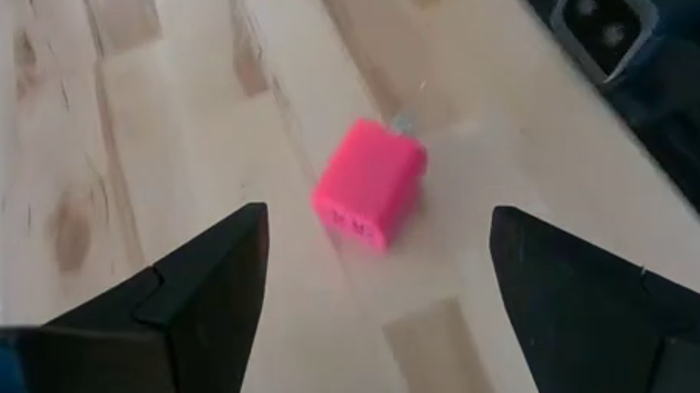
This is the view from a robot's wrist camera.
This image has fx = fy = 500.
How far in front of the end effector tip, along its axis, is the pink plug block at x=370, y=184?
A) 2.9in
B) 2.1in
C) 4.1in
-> A) 2.9in
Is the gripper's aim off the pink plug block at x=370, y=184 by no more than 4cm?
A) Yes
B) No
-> A) Yes
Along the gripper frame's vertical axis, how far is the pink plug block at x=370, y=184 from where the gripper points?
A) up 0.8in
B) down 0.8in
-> B) down 0.8in
